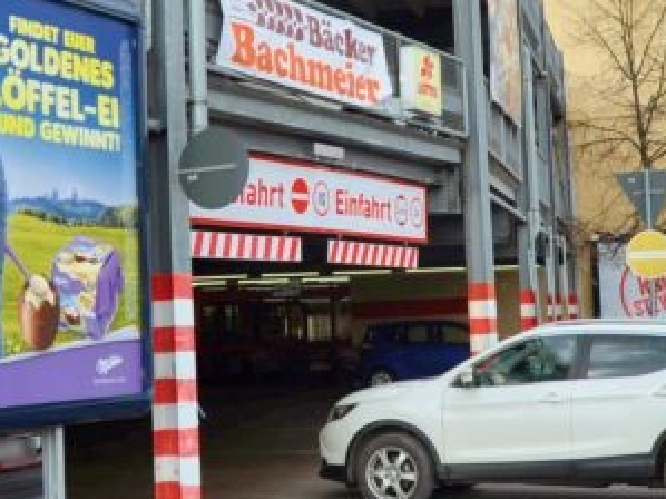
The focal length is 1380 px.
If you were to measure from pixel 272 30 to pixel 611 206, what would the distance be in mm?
26161

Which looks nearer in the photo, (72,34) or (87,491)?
(72,34)

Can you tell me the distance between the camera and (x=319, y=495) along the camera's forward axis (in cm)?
1394

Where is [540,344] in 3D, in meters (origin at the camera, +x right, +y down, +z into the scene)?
(1.83, 0.83, 12.13)

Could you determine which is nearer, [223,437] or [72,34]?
[72,34]

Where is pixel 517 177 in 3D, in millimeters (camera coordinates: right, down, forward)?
(2865, -1121, 21170)

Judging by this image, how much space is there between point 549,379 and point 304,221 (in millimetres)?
3132

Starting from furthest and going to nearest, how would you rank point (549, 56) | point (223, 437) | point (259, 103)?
point (549, 56) → point (223, 437) → point (259, 103)

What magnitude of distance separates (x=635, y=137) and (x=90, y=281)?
28402 mm

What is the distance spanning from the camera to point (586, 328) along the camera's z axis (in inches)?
475

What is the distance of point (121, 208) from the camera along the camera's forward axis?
10705mm

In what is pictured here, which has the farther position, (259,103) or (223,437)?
(223,437)

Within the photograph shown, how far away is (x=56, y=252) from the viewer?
1004 cm

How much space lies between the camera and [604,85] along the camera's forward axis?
37.4m

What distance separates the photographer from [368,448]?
1261cm

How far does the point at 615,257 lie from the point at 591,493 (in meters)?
18.6

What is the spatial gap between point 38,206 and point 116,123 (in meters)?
1.14

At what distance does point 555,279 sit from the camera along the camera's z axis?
27.8 meters

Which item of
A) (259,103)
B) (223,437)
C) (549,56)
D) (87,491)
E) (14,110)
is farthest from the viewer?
(549,56)

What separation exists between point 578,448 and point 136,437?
37.2ft

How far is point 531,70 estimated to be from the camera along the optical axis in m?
23.5

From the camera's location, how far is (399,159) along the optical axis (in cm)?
1629

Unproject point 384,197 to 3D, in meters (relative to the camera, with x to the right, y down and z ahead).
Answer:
(0.58, -0.59, 15.43)
